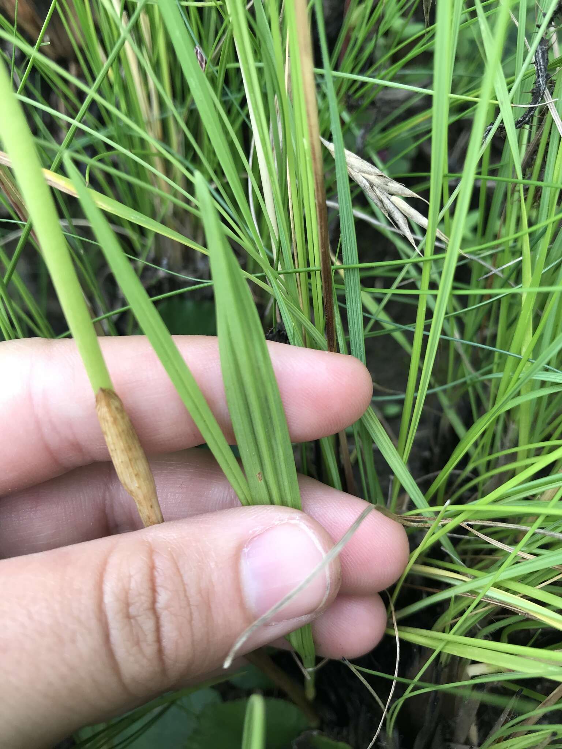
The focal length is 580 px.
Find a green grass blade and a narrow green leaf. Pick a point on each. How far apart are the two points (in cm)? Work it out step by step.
Green grass blade: pixel (160, 338), depth ≈ 7.6 cm
Narrow green leaf: pixel (251, 386), depth ≈ 8.6 cm
Gap in the image plane ≈ 1.3 cm
Depth gap = 8.6 - 7.6 = 1.0 cm
Distance = √(gap in the image plane² + depth gap²) = √(1.3² + 1.0²) = 1.6 cm
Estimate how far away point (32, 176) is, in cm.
6.3
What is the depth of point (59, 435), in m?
0.120
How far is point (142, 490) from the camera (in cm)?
8.9
